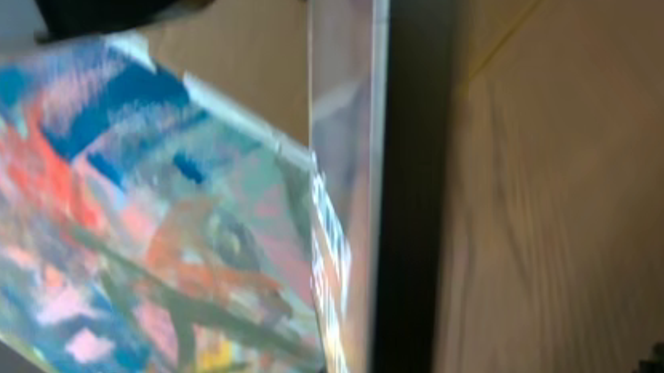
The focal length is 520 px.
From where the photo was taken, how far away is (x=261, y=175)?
2.922 feet

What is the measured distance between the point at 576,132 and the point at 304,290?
722 mm

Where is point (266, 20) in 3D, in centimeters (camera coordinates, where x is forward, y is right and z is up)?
(73.9, -9.0, 23.0)

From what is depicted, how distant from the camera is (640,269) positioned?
247mm

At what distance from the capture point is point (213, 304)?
1.09m

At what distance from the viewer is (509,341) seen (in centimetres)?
31.0

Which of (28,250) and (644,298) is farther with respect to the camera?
(28,250)

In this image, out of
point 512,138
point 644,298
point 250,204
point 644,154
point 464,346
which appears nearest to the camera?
point 644,298

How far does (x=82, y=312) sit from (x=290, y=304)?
501 millimetres

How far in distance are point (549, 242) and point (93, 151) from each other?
2.730ft

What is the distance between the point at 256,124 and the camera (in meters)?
0.83

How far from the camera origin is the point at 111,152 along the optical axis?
3.056 feet

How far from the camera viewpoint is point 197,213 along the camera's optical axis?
0.96m

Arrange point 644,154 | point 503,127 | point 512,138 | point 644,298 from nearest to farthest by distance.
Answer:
1. point 644,298
2. point 644,154
3. point 512,138
4. point 503,127

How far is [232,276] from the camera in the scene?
40.77 inches

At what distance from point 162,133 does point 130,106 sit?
6.4 cm

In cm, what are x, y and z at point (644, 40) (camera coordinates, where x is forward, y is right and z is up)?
(36.2, 22.3, 10.4)

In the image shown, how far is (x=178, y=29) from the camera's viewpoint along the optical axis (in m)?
0.78

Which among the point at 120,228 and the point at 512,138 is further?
the point at 120,228

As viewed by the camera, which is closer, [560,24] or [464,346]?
[464,346]

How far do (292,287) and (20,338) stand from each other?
745 millimetres

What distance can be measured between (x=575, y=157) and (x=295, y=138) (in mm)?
520

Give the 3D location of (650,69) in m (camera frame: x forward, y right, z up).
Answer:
(0.337, 0.213, 0.078)
